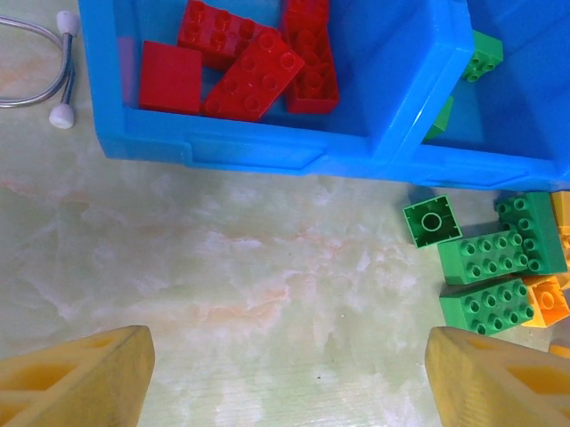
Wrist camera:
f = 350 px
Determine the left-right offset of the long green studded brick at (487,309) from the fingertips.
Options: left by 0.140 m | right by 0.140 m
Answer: right by 0.140 m
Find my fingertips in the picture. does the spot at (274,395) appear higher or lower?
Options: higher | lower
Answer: lower
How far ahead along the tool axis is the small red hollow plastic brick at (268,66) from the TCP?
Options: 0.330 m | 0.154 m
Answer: 0.154 m
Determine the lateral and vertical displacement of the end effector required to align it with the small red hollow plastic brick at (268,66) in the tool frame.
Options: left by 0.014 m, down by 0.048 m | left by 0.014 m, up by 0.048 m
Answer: left by 0.014 m, up by 0.048 m
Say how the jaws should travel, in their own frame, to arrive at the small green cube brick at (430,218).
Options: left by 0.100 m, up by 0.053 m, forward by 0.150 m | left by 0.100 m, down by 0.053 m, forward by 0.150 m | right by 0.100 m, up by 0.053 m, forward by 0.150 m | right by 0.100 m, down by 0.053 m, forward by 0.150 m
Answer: right by 0.100 m, down by 0.053 m, forward by 0.150 m
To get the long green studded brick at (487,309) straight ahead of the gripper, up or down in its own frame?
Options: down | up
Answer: down
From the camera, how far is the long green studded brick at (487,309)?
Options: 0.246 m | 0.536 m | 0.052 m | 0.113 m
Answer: 0.246 m
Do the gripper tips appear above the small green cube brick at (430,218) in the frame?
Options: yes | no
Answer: no
